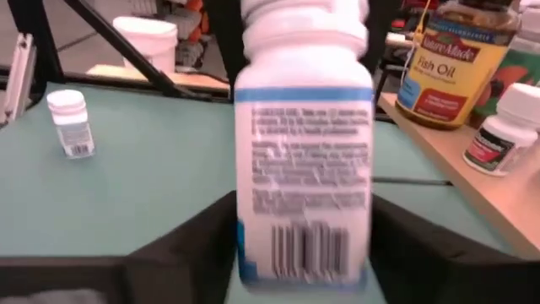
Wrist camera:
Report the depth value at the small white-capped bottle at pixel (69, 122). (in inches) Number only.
14
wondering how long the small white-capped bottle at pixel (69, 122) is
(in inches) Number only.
4
